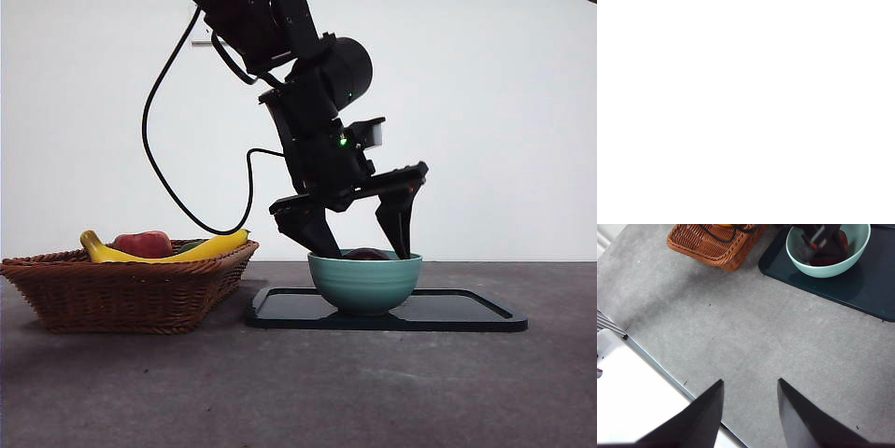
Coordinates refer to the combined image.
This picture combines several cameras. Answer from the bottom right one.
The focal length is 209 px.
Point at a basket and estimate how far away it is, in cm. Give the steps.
Location: (708, 245)
Opposite edges: (669, 247), (751, 247)
Apparent span = 751 − 669 = 82 px
Real span ≈ 17.4 cm
Distance = focal length × real span / apparent span = 209 × 17.4 / 82 = 44.3 cm
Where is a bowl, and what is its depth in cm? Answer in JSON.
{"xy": [827, 268], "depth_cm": 29.7}
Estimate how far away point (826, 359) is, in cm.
30.6
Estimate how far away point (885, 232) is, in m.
0.347
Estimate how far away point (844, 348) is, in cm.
30.4
